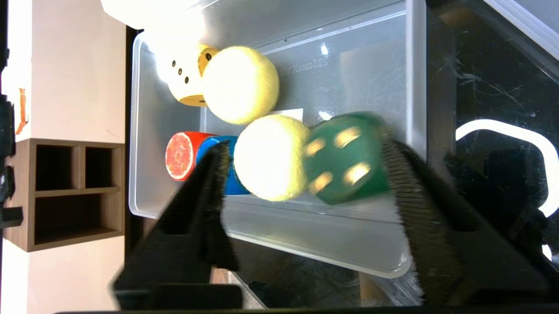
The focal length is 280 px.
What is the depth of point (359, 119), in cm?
16.6
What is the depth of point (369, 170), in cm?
15.3
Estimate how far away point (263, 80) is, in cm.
21.5
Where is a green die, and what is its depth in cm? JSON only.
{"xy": [342, 155], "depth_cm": 16.1}
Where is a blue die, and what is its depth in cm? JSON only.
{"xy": [236, 189], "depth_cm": 23.2}
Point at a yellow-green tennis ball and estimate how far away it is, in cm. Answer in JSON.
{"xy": [239, 79], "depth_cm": 21.3}
